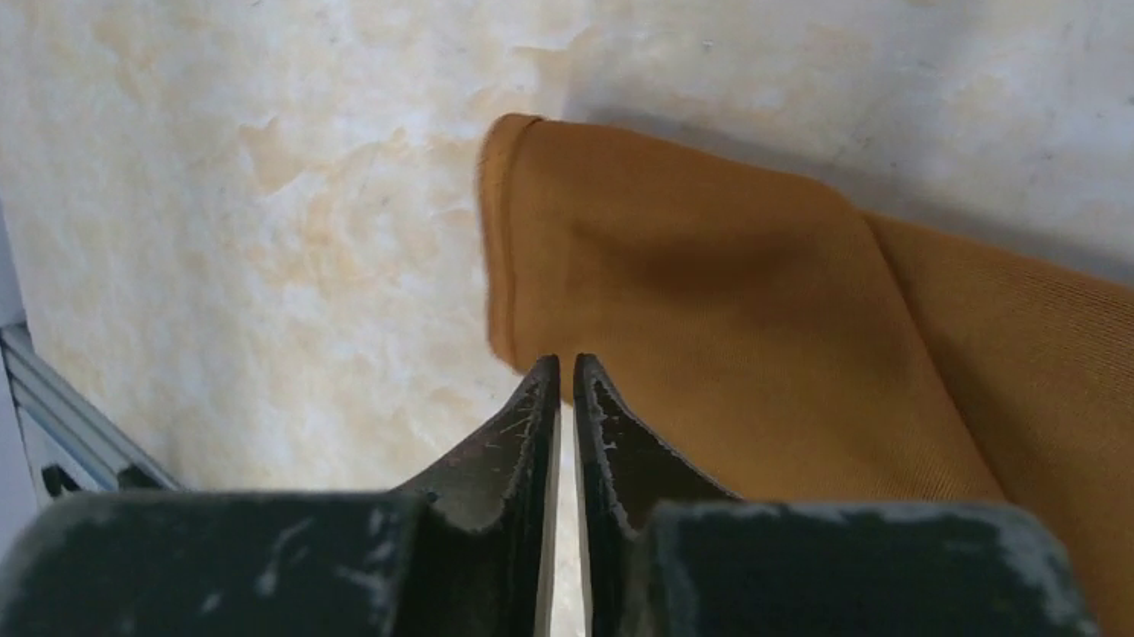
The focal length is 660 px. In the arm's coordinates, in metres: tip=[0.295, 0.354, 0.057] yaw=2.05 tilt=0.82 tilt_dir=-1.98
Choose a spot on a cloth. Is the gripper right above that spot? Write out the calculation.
Cloth: at (861, 358)
Spot straight below the gripper: (625, 334)
Error right in the picture ≈ 0.057 m
Error up in the picture ≈ 0.005 m, ignoring height (the point only appears below the landing spot because of the viewpoint)
Picture right, in the arm's axes = (cos(yaw), sin(yaw)) = (cos(2.05), sin(2.05)) = (-0.461, 0.887)
Picture up, in the arm's axes = (-sin(yaw), cos(yaw)) = (-0.887, -0.461)
Move = error right × picture right + error up × picture up = 0.057 × (-0.461, 0.887) + 0.005 × (-0.887, -0.461) = (-0.031, 0.048) m
Target = tip + move = (0.295, 0.354) + (-0.031, 0.048) = (0.264, 0.402) m
Distance to move = √((-0.031)² + 0.048²) = 0.057 m
Lined up (within 0.02 m)? 0.057 ≥ 0.02, so no
